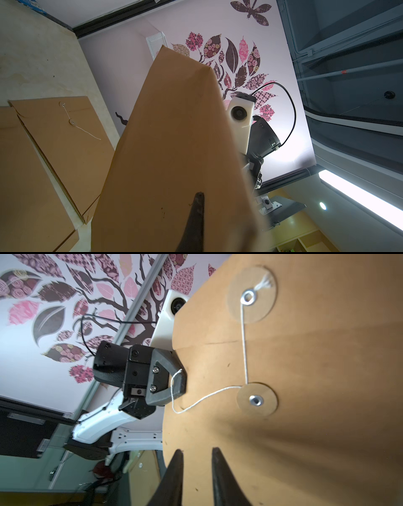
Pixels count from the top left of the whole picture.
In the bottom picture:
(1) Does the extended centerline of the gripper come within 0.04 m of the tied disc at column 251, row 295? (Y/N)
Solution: N
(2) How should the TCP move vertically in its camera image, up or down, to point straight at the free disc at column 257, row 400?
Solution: up
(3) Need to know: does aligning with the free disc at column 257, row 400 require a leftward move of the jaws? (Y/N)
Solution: N
